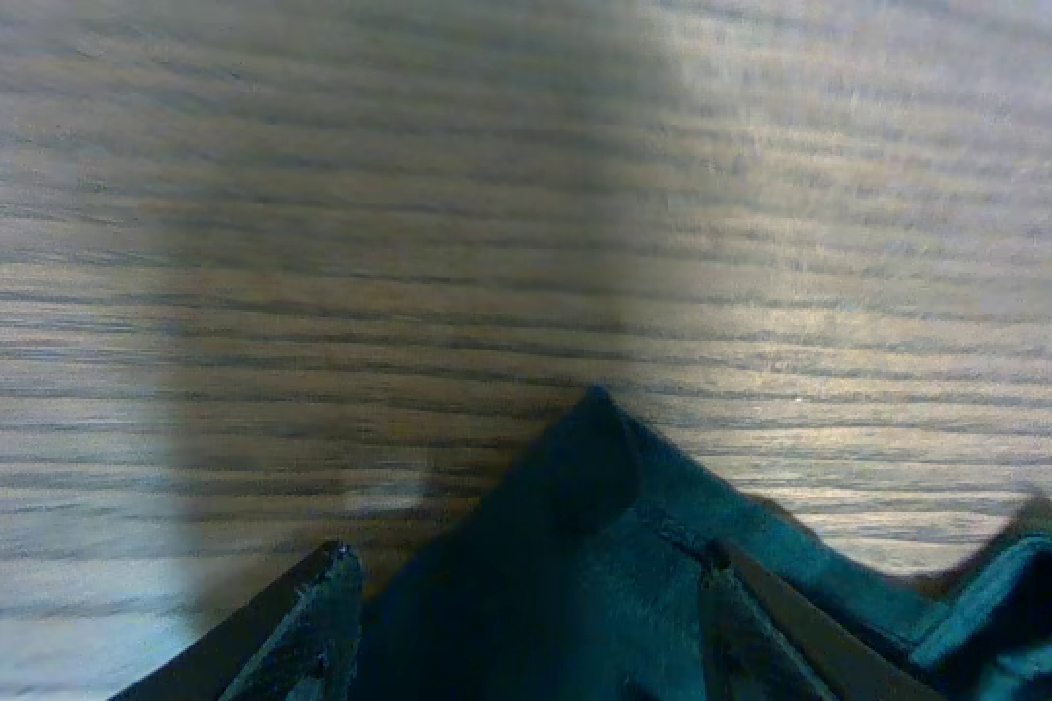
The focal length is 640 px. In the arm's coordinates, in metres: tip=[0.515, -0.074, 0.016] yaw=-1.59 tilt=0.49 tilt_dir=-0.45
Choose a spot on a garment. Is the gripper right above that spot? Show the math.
Garment: at (579, 600)
Spot straight below the gripper: (487, 534)
Offset right in the image: about 0.018 m
Offset up in the image: about -0.014 m
Image right, in the arm's axes = (cos(yaw), sin(yaw)) = (cos(-1.59), sin(-1.59)) = (-0.019, -1.000)
Image up, in the arm's axes = (-sin(yaw), cos(yaw)) = (1.000, -0.019)
Move = offset right * image right + offset up * image up = 0.018 * (-0.019, -1.000) + (-0.014) * (1.000, -0.019) = (-0.014, -0.018) m
New position = tip + move = (0.515, -0.074) + (-0.014, -0.018) = (0.501, -0.092) m
Distance to move = sqrt((-0.014)^2 + (-0.018)^2) = 0.023 m
Lined up (within 0.02 m)? 0.023 >= 0.02, so no
